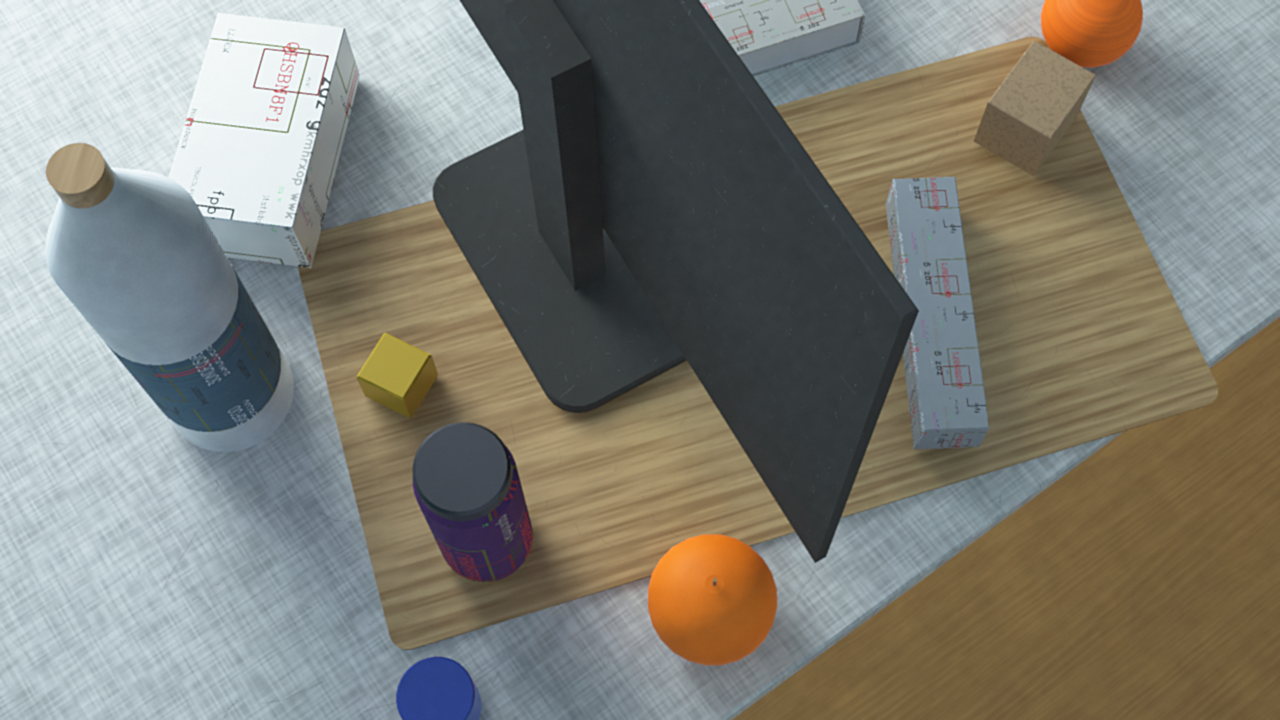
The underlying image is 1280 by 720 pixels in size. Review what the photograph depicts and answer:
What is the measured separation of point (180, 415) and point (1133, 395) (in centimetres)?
64.3

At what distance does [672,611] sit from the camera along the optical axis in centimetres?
93.7

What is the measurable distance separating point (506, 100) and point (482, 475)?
1.251 ft

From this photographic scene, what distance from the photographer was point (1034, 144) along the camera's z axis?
3.584 feet

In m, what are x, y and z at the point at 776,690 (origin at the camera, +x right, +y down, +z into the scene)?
(0.158, 0.383, 1.768)

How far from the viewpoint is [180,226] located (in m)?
0.839

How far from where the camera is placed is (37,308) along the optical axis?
1094mm

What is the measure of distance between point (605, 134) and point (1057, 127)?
36.5cm

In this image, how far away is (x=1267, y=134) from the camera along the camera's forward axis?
44.89 inches

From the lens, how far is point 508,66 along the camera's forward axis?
3.456 ft

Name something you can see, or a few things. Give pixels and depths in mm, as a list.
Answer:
- jar (473,501): 877 mm
- box (941,316): 1040 mm

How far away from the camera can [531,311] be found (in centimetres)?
107.5

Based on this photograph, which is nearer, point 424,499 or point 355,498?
point 424,499

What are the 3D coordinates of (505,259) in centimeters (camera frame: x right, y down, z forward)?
(-9.6, -7.2, 109.1)

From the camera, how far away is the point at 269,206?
105.1cm

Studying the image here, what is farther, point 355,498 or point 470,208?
point 470,208

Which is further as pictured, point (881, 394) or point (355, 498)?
point (355, 498)

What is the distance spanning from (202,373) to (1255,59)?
2.656ft
